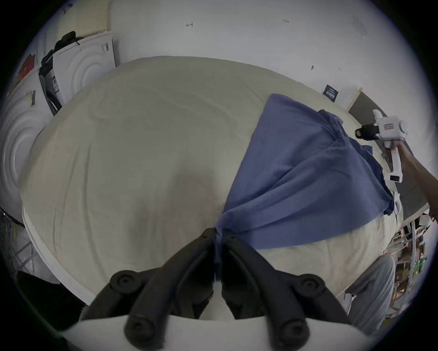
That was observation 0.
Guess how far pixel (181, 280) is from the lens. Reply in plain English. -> 48 mm.
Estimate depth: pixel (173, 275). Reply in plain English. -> Maybe 50 mm.
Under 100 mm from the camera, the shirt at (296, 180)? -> no
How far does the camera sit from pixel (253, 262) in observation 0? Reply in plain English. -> I'd estimate 62 mm.
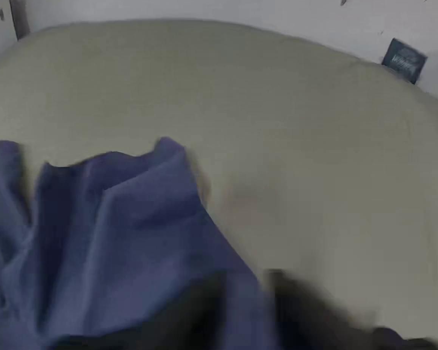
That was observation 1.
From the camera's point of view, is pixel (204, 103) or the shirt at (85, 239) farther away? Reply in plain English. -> Farther: pixel (204, 103)
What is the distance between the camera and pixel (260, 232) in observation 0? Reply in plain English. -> Estimated at 142 mm.
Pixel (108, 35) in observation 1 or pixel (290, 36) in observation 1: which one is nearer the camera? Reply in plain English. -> Going with pixel (108, 35) in observation 1.
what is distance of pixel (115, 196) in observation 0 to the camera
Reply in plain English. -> Maybe 121 mm.
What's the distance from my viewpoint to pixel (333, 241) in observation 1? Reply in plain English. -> It's about 161 mm away.
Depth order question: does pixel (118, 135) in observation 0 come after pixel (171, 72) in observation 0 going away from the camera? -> no
